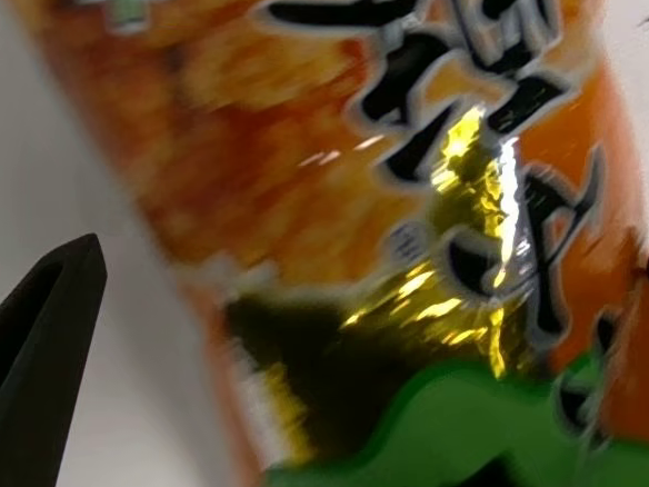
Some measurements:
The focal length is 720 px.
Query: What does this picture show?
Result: It shows a blurry close-up of a glossy orange, gold and green package with large black characters on a pale surface, with a black pointed gripper finger at the left edge.
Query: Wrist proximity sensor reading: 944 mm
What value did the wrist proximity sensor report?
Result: 944 mm
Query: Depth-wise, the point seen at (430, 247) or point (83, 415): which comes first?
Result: the point seen at (430, 247)
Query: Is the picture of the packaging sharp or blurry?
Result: Blurry
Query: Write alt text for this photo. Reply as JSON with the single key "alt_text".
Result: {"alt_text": "Close-up of a shiny printed package with bold black lettering, seen beside a dark gripper finger"}
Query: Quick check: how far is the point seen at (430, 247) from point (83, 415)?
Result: 8.0 cm
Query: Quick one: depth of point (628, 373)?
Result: 10.6 cm
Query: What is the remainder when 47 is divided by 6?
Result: 5
